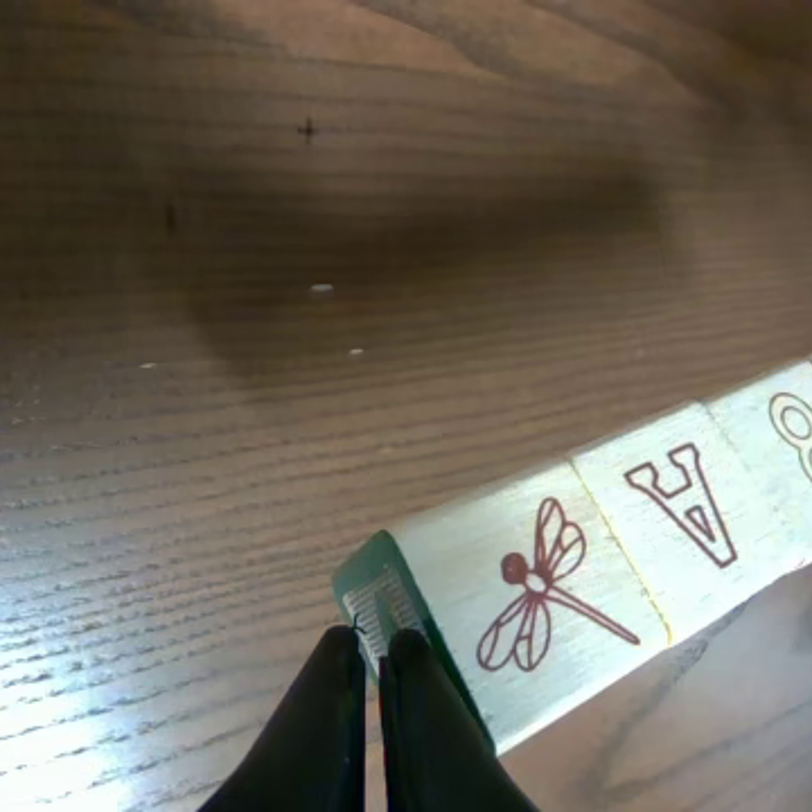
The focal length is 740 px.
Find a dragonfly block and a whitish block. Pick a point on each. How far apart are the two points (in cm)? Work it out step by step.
Dragonfly block: at (501, 574), depth ≈ 10.1 cm
Whitish block: at (698, 528), depth ≈ 11.7 cm
Offset in the image plane ≈ 3.4 cm
Depth offset = 11.7 − 10.1 = 1.6 cm
Straight-line distance = √(offset in the image plane² + depth offset²) = √(3.4² + 1.6²) = 3.8 cm
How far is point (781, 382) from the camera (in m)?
0.14
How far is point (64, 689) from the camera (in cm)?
15.0
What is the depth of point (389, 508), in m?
0.19
